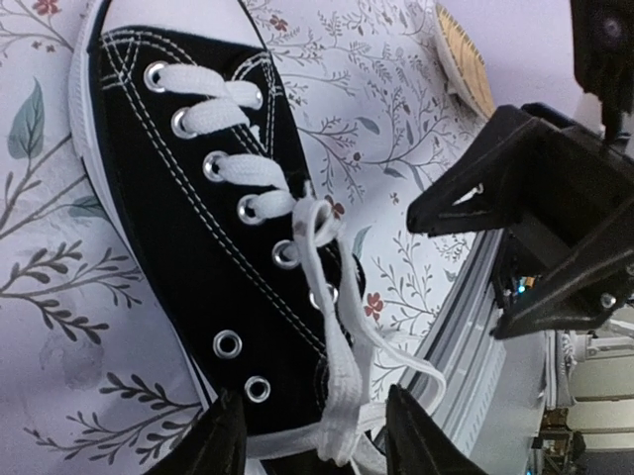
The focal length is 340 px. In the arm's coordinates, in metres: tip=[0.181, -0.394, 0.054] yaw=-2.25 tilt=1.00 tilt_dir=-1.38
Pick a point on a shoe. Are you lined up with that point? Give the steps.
Shoe: at (188, 145)
Spot straight below the gripper: (315, 404)
Offset right in the image ≈ -0.041 m
Offset up in the image ≈ 0.075 m
Image right, in the arm's axes = (cos(yaw), sin(yaw)) = (cos(-2.25), sin(-2.25)) = (-0.628, -0.778)
Image up, in the arm's axes = (-sin(yaw), cos(yaw)) = (0.778, -0.628)
Move = offset right × image right + offset up × image up = -0.041 × (-0.628, -0.778) + 0.075 × (0.778, -0.628) = (0.084, -0.015) m
New position = tip + move = (0.181, -0.394) + (0.084, -0.015) = (0.265, -0.409) m
Distance to move = √(0.084² + (-0.015)²) = 0.085 m
Lined up (within 0.02 m)? 0.085 ≥ 0.02, so no
